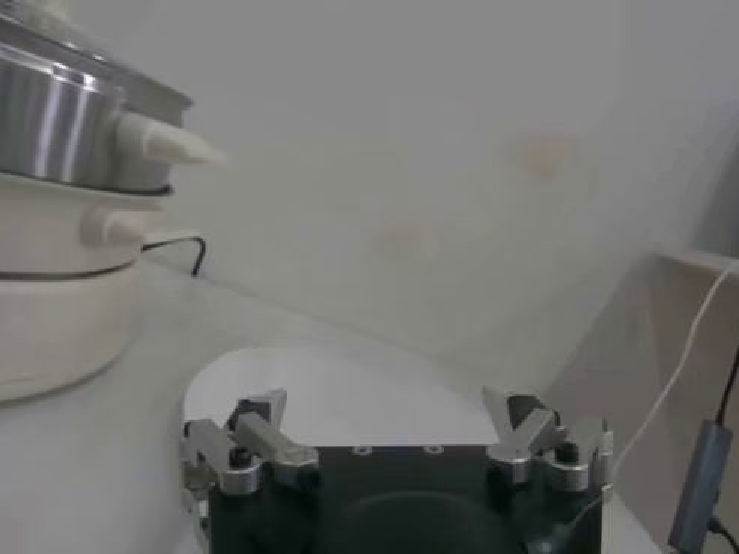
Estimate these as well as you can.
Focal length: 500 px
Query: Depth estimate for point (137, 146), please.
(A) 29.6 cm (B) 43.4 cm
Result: (A)
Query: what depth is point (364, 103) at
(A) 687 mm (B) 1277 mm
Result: (A)
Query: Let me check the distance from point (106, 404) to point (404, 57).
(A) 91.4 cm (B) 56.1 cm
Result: (B)
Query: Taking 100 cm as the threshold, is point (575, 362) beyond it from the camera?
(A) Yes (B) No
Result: (B)
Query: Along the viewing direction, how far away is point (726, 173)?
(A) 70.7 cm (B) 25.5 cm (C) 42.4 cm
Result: (A)
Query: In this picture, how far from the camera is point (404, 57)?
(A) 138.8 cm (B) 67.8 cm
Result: (B)
